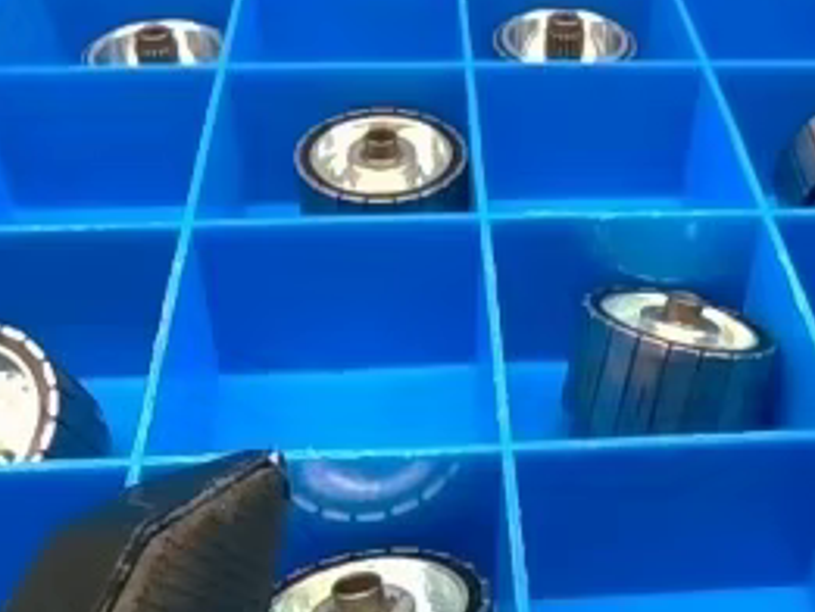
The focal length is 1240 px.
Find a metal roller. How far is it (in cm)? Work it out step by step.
Location: (669, 363)
Opposite edges: (572, 362), (775, 362)
Apparent size = 775 − 572 = 203 px
Actual size ≈ 3.4 cm
Distance = focal length × actual size / apparent size = 1240 × 3.4 / 203 = 20.8 cm
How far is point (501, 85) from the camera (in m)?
0.26
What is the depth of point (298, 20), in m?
0.30
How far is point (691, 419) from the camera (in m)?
0.20
